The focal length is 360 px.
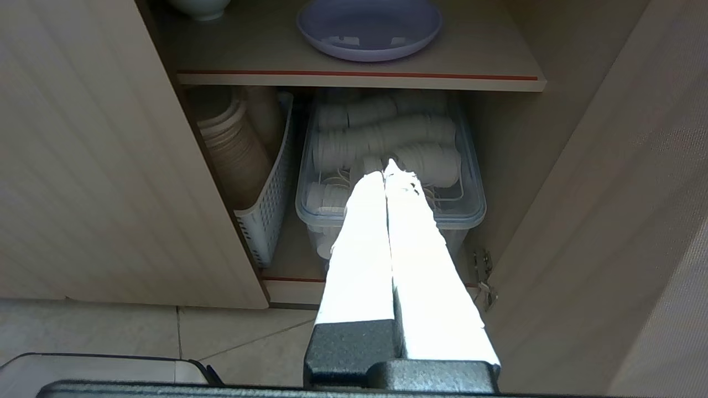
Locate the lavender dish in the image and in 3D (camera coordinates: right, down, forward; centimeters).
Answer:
(369, 27), at (2.2, -25.3, 52.0)

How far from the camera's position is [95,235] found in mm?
521

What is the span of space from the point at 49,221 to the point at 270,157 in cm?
34.3

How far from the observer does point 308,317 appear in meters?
0.76

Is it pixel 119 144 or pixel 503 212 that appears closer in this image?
pixel 119 144

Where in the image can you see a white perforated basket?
(265, 199)

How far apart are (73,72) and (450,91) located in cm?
64.8

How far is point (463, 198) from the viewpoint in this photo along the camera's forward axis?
0.60 meters

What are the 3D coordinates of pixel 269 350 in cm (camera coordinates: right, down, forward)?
(-16.9, 29.8, 71.1)

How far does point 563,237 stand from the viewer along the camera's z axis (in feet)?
1.28

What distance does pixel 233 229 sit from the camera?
0.50 meters

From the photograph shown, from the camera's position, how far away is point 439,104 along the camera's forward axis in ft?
2.43

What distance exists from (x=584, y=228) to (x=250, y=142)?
19.38 inches

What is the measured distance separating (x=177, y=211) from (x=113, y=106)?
165 millimetres

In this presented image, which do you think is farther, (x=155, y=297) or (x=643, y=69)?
(x=155, y=297)

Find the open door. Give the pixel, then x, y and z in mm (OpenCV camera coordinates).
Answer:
(608, 221), at (230, 19, 320)

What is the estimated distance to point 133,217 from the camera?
486 millimetres

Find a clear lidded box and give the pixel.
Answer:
(417, 132)

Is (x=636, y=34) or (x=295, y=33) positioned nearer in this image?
(x=636, y=34)

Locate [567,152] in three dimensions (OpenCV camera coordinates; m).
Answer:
(0.228, -0.051, 0.380)

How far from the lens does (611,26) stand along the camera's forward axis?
12.32 inches
